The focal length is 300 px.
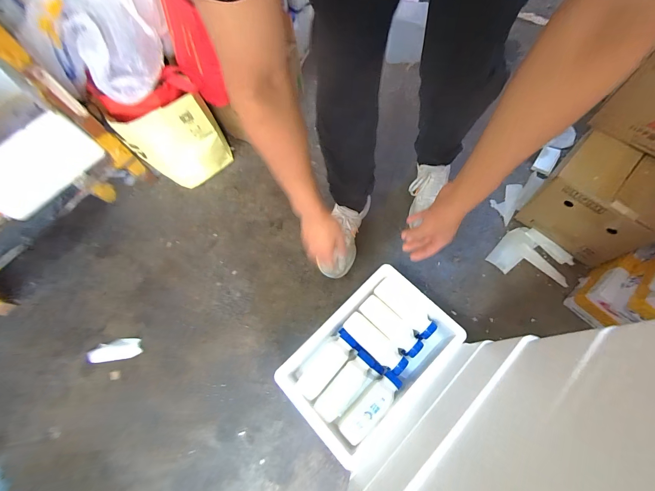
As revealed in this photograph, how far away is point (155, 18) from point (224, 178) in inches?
16.49

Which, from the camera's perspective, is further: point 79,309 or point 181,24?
point 79,309

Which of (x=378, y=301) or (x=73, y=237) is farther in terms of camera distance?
(x=73, y=237)

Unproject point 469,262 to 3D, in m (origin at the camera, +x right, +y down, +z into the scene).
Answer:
(0.376, 0.045, 0.792)

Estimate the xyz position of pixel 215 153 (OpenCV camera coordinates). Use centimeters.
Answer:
(-33.3, -27.6, 89.3)

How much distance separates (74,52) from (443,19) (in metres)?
0.756

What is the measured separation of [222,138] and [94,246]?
1.646ft

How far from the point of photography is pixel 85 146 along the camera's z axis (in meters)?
1.028

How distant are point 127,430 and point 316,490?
1.511ft

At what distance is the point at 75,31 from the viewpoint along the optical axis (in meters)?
0.627

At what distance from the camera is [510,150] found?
1.134ft

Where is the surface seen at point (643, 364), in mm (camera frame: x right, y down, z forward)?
(195, 74, 185)

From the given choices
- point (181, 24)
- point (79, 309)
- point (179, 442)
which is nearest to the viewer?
point (181, 24)

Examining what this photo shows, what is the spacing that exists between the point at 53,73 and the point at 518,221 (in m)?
1.144

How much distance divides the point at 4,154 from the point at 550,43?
3.460 feet

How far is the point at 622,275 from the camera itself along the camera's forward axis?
24.64 inches

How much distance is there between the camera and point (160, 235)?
889 mm

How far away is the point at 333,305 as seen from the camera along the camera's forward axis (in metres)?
0.779

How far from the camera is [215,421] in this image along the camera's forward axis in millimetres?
690

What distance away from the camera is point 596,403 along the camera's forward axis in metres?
0.196

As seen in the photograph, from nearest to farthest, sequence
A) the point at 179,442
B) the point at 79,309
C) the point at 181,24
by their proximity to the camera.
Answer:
the point at 181,24
the point at 179,442
the point at 79,309

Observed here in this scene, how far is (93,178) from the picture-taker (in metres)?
0.771

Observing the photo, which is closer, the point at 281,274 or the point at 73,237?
the point at 281,274
